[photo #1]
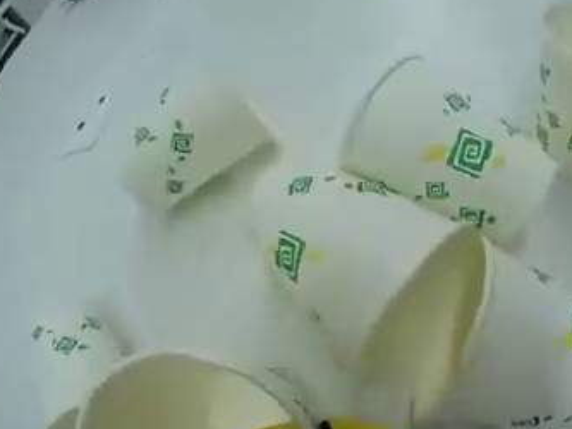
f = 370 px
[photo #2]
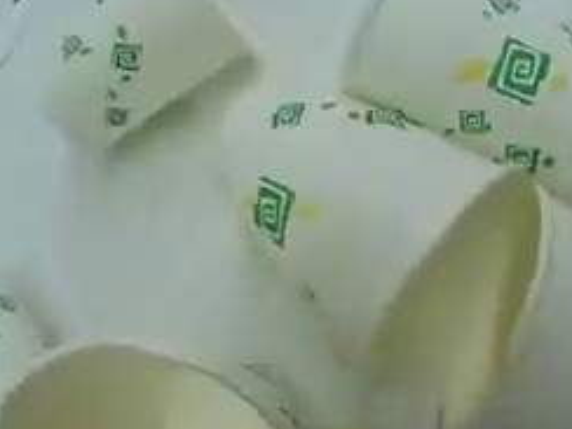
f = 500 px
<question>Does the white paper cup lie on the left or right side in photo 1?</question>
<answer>right</answer>
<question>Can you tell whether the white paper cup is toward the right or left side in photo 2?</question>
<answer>right</answer>
